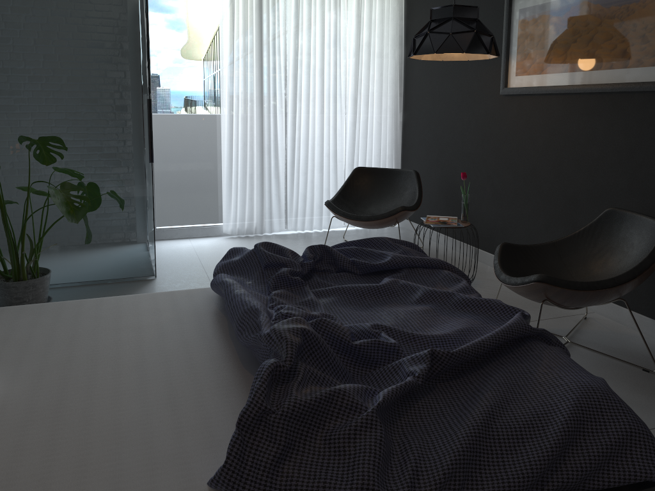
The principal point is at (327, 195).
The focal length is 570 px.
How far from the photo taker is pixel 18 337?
1.94 metres

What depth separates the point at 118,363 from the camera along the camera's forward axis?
1750 mm

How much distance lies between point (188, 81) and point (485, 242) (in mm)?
2955

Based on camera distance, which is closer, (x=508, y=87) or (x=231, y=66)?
(x=508, y=87)

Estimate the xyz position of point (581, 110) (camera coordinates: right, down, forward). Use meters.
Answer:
(1.58, -0.53, 3.52)

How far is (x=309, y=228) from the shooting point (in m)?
5.60

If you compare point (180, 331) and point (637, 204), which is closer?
point (180, 331)

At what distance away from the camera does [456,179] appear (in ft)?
16.0

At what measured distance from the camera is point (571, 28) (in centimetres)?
355

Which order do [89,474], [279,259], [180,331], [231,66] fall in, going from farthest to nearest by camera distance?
[231,66]
[279,259]
[180,331]
[89,474]

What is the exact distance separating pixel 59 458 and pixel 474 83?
13.2 ft

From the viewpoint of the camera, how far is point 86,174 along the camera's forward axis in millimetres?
3787

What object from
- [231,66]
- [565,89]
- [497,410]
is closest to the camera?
[497,410]

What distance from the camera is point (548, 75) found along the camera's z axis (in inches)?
148

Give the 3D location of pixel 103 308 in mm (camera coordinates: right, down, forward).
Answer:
(-880, 445, 2219)

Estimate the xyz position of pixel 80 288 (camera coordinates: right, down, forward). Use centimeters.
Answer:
(-167, 63, 382)

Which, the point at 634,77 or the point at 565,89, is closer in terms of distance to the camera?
the point at 634,77

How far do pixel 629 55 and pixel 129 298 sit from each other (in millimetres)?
2904

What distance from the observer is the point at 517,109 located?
4.09 metres

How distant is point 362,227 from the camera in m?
4.62

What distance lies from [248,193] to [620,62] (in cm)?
331

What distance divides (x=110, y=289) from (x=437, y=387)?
2867 millimetres

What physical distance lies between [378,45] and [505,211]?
87.5 inches
